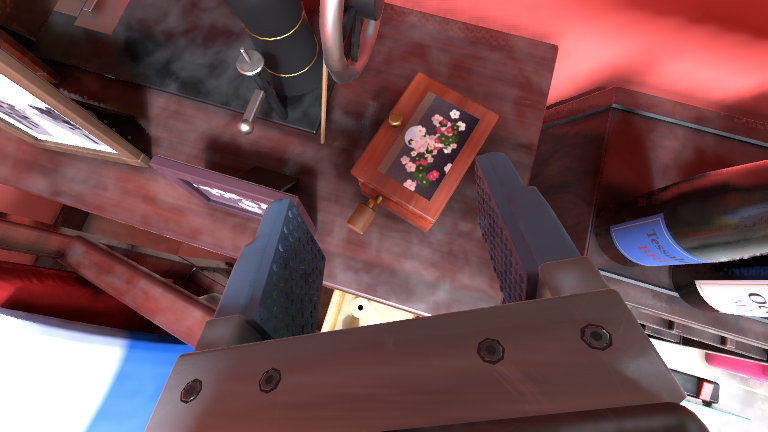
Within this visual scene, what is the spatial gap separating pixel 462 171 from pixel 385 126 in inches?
3.51

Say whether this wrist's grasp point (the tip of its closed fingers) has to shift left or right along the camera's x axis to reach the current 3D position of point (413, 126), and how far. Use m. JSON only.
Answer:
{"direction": "right", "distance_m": 0.027}

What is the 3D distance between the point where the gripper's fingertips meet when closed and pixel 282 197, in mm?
177

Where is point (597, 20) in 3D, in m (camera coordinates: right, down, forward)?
(0.261, -0.239, 0.395)

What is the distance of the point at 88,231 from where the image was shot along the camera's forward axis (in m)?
1.059

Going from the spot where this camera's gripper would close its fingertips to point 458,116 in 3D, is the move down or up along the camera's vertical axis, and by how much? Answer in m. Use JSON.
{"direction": "up", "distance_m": 0.100}

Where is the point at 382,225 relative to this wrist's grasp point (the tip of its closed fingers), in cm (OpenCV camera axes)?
(-0.5, 1.2, 24.6)

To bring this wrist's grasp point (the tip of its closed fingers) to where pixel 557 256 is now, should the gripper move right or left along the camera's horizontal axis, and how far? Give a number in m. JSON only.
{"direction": "right", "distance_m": 0.038}

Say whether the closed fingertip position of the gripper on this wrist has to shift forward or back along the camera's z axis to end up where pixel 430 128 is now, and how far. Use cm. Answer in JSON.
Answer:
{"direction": "forward", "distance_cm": 19.3}

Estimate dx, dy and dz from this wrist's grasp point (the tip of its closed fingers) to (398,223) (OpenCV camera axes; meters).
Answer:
(0.014, 0.010, 0.247)

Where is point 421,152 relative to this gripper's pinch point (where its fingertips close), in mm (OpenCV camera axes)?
(34, -62, 188)

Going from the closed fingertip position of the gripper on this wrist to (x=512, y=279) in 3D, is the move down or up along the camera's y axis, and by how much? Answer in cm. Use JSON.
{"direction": "down", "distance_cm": 1.9}

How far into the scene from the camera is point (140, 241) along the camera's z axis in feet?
3.447

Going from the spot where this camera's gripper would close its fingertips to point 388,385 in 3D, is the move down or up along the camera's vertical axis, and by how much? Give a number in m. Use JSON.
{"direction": "down", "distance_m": 0.032}

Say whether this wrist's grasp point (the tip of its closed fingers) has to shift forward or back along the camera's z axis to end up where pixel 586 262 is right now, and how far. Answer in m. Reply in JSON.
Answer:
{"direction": "back", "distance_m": 0.060}

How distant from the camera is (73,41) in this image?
424 millimetres

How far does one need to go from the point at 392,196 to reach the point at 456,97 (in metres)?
0.124

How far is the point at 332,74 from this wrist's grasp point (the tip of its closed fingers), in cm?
20.3

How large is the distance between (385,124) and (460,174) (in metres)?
0.090

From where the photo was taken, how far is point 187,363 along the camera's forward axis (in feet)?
0.237
